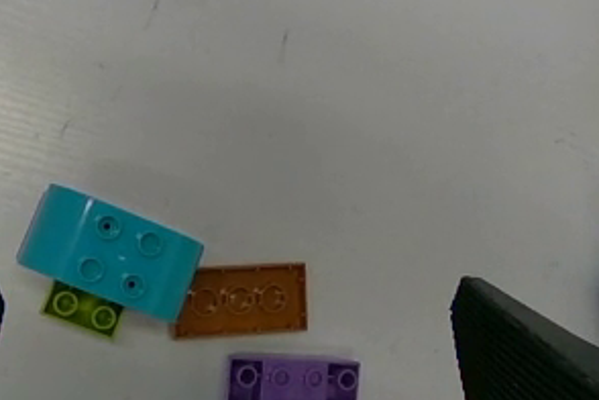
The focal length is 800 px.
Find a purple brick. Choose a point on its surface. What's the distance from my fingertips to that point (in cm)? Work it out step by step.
Where the fingertips would meet: pixel (222, 288), depth ~ 14.9 cm
Purple brick: pixel (292, 392), depth ~ 35.9 cm
Ahead = object depth - fingertip depth = 35.9 - 14.9 = 21.0 cm
Right of the fingertips ~ 2.3 cm
Down from the fingertips ~ 7.2 cm
Straight-line distance = sqrt(ahead**2 + right**2 + down**2) = sqrt(21.0**2 + 2.3**2 + 7.2**2) = 22.3 cm
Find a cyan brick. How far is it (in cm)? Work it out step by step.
Position in the image: (111, 250)
Opposite edges: (31, 221), (189, 286)
Apparent size = sqrt((189 - 31)**2 + (286 - 221)**2) = 171 px
Real size ~ 6.2 cm
Distance from the camera = focal length * real size / apparent size = 800 * 6.2 / 171 = 29.0 cm
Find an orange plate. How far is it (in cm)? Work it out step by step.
Position in the image: (239, 301)
Opposite edges: (237, 266), (240, 336)
Apparent size = sqrt((240 - 237)**2 + (336 - 266)**2) = 70 px
Real size ~ 3.2 cm
Distance from the camera = focal length * real size / apparent size = 800 * 3.2 / 70 = 36.6 cm
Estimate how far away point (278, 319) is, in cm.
37.1
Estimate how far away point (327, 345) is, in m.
0.383
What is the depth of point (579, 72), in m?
0.433
